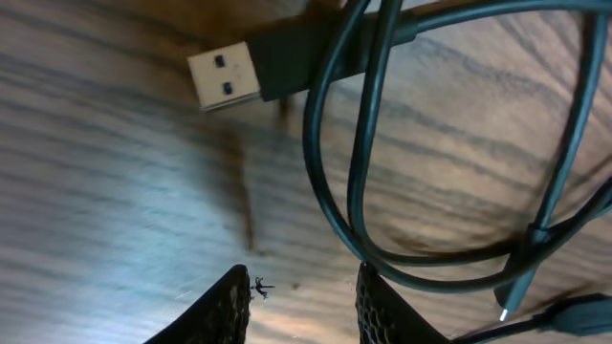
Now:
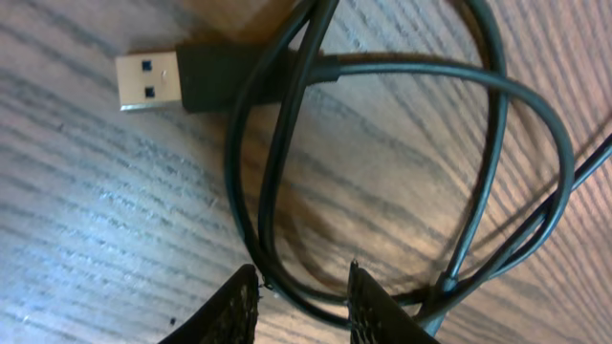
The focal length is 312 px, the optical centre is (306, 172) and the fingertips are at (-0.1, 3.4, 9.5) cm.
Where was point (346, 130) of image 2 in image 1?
[448, 73]
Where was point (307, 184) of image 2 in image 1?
[411, 138]
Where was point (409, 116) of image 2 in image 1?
[518, 41]
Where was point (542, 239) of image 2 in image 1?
out of view
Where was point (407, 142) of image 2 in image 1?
[516, 72]
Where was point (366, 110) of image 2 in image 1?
[469, 46]
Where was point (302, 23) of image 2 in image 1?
out of view
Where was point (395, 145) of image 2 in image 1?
[502, 78]
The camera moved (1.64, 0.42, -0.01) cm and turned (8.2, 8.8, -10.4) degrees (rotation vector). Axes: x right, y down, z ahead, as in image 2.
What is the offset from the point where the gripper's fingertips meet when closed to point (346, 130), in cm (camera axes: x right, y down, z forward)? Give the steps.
Same point in image 1: (448, 73)
Lens distortion: small
Corrected for the turn = (448, 73) rotated by (-8.2, -8.8, 10.4) degrees = (401, 145)
Parallax in x = 401 − 346 = 55 px
Pixels from centre = 401 − 306 = 95 px
Depth = (focal length × move right − pixels from centre × move ahead) ÷ parallax = (312 × 1.64 − 95 × (-0.01)) ÷ 55 = (511.68 − (-0.95)) ÷ 55 = 512.63 ÷ 55 = 9.3 cm
Right of the camera = (x − centre x) × depth ÷ focal length = (346 − 306) × 9.3 ÷ 312 = 1.2 cm
Down from the camera = (y − centre y) × depth ÷ focal length = (130 − 172) × 9.3 ÷ 312 = -1.3 cm
Offset = (right, down, depth) − fingertips = (1.2, -1.3, 9.3) − (-0.1, 3.4, 9.5) = (1.3, -4.7, -0.2) cm
Would the fingertips close on that exact spot? no
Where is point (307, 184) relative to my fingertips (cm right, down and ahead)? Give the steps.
Same point in image 1: (411, 138)
Lens distortion: small
Corrected for the turn = (411, 138) rotated by (-8.2, -8.8, 10.4) degrees = (360, 198)
Parallax in x = 360 − 307 = 53 px
Pixels from centre = 360 − 306 = 54 px
Depth = (focal length × move right − pixels from centre × move ahead) ÷ parallax = (312 × 1.64 − 54 × (-0.01)) ÷ 53 = (511.68 − (-0.54)) ÷ 53 = 512.22 ÷ 53 = 9.7 cm
Right of the camera = (x − centre x) × depth ÷ focal length = (307 − 306) × 9.7 ÷ 312 = 0.0 cm
Down from the camera = (y − centre y) × depth ÷ focal length = (184 − 172) × 9.7 ÷ 312 = 0.4 cm
Offset = (right, down, depth) − fingertips = (0.0, 0.4, 9.7) − (-0.1, 3.4, 9.5) = (0.1, -3.0, 0.2) cm
Would the fingertips close on that exact spot? no
